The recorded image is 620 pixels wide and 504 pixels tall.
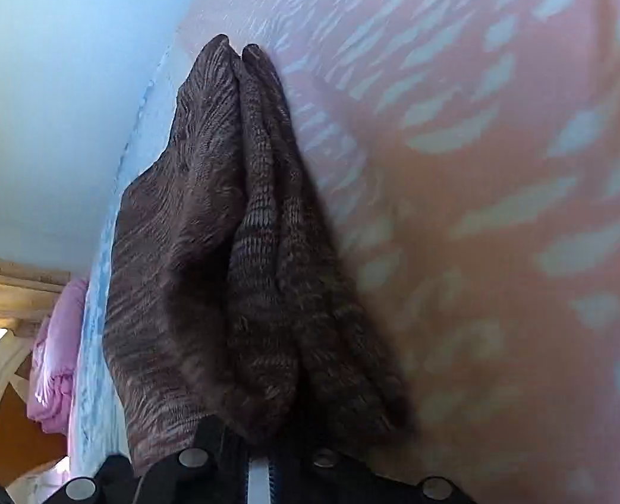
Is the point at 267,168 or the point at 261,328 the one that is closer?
the point at 261,328

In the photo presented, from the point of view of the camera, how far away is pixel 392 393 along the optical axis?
85mm

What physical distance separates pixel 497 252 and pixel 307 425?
6.3 centimetres

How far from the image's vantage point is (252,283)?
10.4 centimetres

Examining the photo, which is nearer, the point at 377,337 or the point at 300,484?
the point at 300,484

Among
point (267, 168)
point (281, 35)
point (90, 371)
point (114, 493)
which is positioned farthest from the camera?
point (90, 371)

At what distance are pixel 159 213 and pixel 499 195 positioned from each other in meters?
0.23

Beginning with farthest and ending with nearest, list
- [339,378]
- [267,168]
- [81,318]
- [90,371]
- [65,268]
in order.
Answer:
[65,268]
[81,318]
[90,371]
[267,168]
[339,378]

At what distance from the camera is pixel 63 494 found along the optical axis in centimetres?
4.9

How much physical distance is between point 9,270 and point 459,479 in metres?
2.38

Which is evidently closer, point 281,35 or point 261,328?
point 261,328

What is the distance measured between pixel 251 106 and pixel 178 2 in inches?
85.54

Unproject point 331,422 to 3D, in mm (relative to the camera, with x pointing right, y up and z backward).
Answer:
(7, -43, -85)

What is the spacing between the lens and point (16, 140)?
173.8cm

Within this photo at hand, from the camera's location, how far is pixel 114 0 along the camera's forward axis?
1509 mm

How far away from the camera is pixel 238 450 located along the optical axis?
78 millimetres

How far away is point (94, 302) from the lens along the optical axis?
0.81 metres

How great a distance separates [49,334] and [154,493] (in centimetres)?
157.4

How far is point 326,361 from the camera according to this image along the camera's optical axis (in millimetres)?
90

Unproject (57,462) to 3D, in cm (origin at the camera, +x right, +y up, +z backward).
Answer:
(-100.1, -84.4, -103.1)

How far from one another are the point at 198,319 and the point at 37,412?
5.292ft

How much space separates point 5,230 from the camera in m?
1.94

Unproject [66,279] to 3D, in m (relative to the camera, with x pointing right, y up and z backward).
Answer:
(-1.463, -0.138, -1.850)
